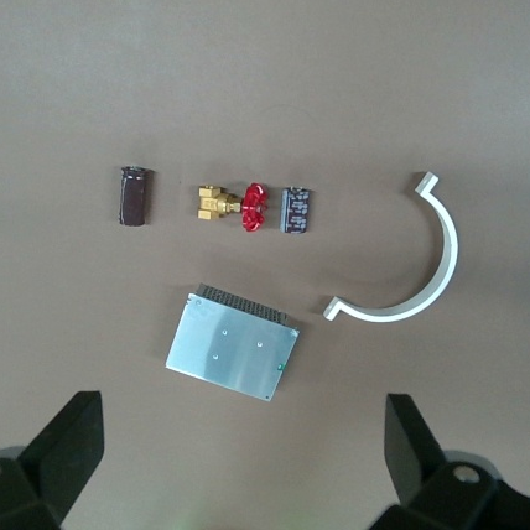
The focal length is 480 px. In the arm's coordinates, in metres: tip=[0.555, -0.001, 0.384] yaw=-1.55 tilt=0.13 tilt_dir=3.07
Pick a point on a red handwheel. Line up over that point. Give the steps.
Red handwheel: at (254, 204)
Going straight down, the gripper lands at: (268, 218)
Offset right in the picture ≈ -0.014 m
Offset up in the picture ≈ 0.021 m
Picture right, in the arm's axes = (cos(yaw), sin(yaw)) = (cos(-1.55), sin(-1.55)) = (0.021, -1.000)
Picture up, in the arm's axes = (-sin(yaw), cos(yaw)) = (1.000, 0.021)
Move = offset right × picture right + offset up × picture up = -0.014 × (0.021, -1.000) + 0.021 × (1.000, 0.021) = (0.021, 0.014) m
Goal = tip + move = (0.555, -0.001) + (0.021, 0.014) = (0.576, 0.013) m
Length of the move = √(0.021² + 0.014²) = 0.025 m
Lined up to begin with (within 0.02 m)? 0.025 ≥ 0.02, so no
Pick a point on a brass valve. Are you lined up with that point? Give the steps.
Brass valve: at (216, 202)
Going straight down, the gripper lands at: (268, 218)
Offset right in the picture ≈ -0.056 m
Offset up in the picture ≈ 0.022 m
Picture right, in the arm's axes = (cos(yaw), sin(yaw)) = (cos(-1.55), sin(-1.55)) = (0.021, -1.000)
Picture up, in the arm's axes = (-sin(yaw), cos(yaw)) = (1.000, 0.021)
Move = offset right × picture right + offset up × picture up = -0.056 × (0.021, -1.000) + 0.022 × (1.000, 0.021) = (0.021, 0.056) m
Goal = tip + move = (0.555, -0.001) + (0.021, 0.056) = (0.576, 0.055) m
Length of the move = √(0.021² + 0.056²) = 0.060 m
Lined up (within 0.02 m)? 0.060 ≥ 0.02, so no
